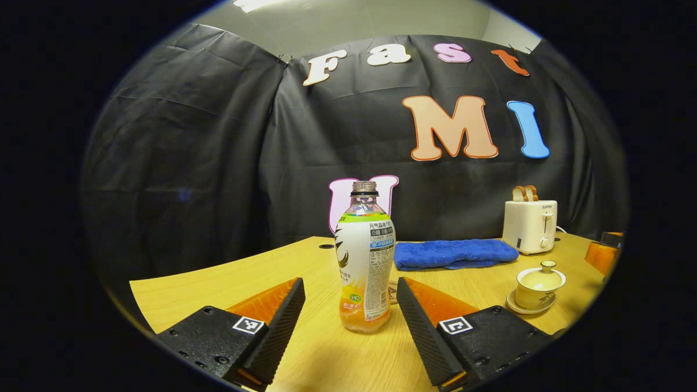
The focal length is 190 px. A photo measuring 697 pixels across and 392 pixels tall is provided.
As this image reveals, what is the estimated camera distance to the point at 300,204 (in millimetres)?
955

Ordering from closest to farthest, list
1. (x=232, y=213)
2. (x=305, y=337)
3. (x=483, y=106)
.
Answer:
(x=305, y=337), (x=483, y=106), (x=232, y=213)

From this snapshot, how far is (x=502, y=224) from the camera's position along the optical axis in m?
0.569

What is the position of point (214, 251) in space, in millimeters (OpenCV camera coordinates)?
(-672, 304, 710)

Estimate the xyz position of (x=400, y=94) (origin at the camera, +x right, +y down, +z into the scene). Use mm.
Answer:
(263, -594, 789)

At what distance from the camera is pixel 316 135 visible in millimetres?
975

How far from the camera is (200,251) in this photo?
0.644 m

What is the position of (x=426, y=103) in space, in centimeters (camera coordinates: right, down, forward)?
(36.8, -50.1, 72.4)

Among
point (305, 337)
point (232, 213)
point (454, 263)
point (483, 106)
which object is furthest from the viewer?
point (232, 213)

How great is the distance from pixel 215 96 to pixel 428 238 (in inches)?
53.16

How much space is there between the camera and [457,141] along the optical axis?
0.667m

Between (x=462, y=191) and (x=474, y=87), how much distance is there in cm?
60.7

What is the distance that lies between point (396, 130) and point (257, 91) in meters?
0.873

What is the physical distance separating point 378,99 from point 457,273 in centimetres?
92.8

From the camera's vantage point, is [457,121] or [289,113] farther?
[289,113]

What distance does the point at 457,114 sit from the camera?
2.138ft

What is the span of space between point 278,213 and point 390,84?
100.8 cm

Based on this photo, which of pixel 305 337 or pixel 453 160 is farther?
pixel 453 160

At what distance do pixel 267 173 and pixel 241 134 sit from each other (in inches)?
11.92

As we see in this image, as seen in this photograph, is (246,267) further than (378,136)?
No

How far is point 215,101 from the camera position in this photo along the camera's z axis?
67.0 centimetres

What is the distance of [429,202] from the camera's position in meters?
0.740
